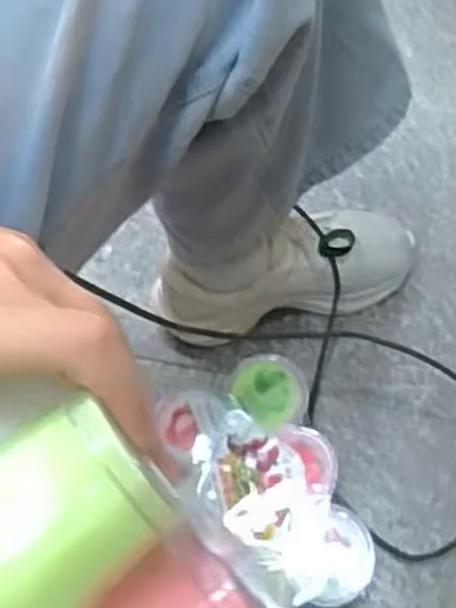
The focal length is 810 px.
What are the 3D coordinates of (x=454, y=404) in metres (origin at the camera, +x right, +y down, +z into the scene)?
(0.204, 0.090, 0.729)

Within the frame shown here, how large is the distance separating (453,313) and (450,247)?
71 mm

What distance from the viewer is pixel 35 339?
227mm

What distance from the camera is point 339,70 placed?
0.56m

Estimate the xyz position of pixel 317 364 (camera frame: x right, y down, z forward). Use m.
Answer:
(0.084, 0.055, 0.755)

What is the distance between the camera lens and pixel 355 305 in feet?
2.49

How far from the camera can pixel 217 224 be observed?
599mm

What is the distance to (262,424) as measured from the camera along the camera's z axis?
26.89 inches

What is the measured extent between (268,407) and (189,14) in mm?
376

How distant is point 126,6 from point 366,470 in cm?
46.7

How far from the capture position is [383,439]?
2.369 feet

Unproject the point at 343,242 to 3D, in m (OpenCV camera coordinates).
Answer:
(0.104, -0.055, 0.716)

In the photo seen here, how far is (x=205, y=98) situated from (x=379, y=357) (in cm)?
38.2

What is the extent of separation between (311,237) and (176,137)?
0.26 m

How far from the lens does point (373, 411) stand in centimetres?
73.3

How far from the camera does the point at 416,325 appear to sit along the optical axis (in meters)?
0.76

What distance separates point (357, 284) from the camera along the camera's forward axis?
2.463 ft

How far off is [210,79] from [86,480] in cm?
27.8
